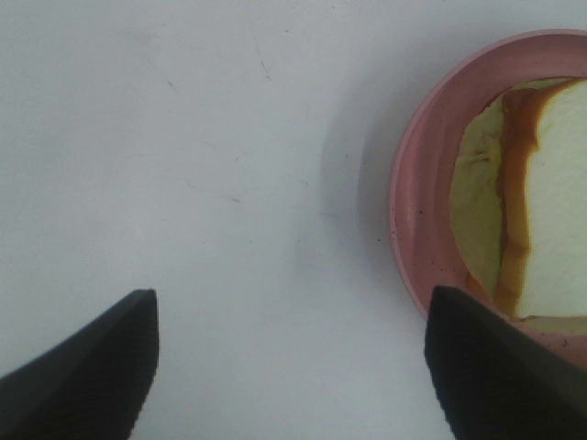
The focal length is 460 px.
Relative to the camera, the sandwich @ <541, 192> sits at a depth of 24.5cm.
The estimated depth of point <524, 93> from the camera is 26.3cm.
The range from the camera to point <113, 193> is 27.9cm.
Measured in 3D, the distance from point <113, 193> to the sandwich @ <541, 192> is 24.3cm.
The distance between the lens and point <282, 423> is 28.7cm.
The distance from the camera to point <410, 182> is 28.4cm.
